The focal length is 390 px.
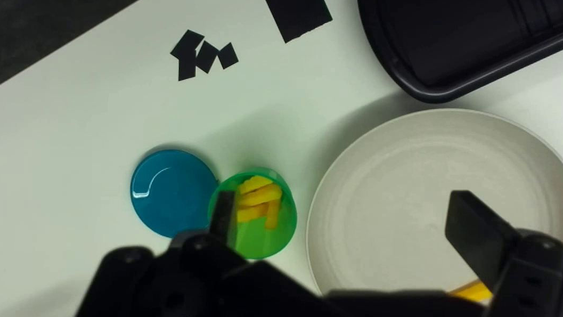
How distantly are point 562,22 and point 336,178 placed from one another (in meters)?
0.24

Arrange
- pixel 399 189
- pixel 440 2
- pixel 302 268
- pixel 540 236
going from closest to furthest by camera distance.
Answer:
1. pixel 540 236
2. pixel 440 2
3. pixel 399 189
4. pixel 302 268

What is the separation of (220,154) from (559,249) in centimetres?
32.4

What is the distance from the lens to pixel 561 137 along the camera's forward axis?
0.38 m

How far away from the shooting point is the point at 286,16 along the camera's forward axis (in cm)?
36.9

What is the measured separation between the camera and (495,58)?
358 millimetres

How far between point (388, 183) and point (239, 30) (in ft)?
0.68

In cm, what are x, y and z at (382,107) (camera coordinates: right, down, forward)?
(9.7, -5.0, 38.2)

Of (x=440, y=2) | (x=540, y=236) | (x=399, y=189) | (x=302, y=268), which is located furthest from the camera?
(x=302, y=268)

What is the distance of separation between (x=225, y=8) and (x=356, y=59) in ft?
0.44

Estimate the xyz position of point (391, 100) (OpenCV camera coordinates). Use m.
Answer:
(0.105, -0.056, 0.380)

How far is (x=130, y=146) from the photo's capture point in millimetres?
409

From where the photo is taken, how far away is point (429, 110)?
350 millimetres

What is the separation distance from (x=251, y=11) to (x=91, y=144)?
0.718ft

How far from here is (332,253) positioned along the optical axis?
40.6 cm

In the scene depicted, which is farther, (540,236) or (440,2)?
(440,2)

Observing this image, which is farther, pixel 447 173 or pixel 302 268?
pixel 302 268

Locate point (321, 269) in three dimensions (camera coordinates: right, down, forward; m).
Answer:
(0.040, 0.113, 0.402)

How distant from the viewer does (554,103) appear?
1.215 feet

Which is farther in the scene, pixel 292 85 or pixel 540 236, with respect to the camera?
pixel 292 85

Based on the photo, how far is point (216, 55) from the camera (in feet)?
1.25

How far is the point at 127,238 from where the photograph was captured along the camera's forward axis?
435 mm

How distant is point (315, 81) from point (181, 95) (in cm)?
13.6
